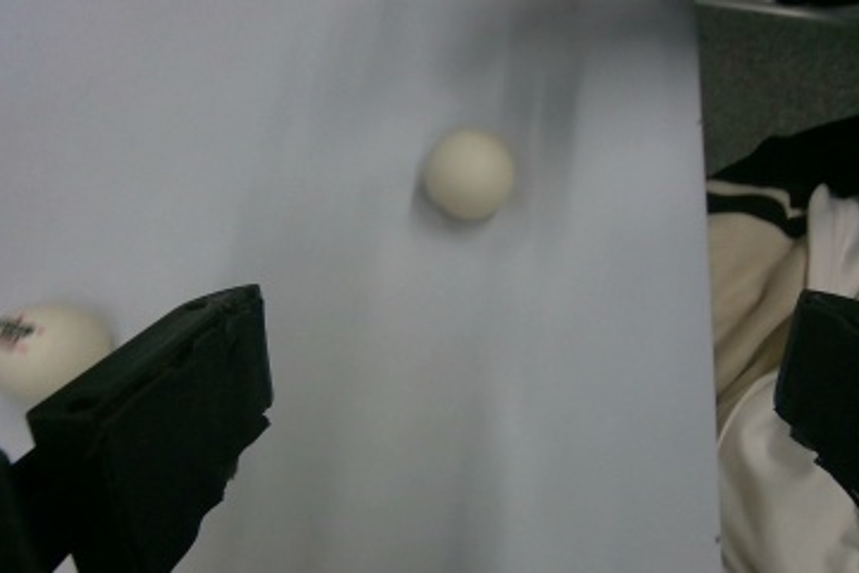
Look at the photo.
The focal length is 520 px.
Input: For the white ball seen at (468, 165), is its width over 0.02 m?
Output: Yes.
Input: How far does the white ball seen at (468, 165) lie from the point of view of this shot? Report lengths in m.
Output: 0.217 m.
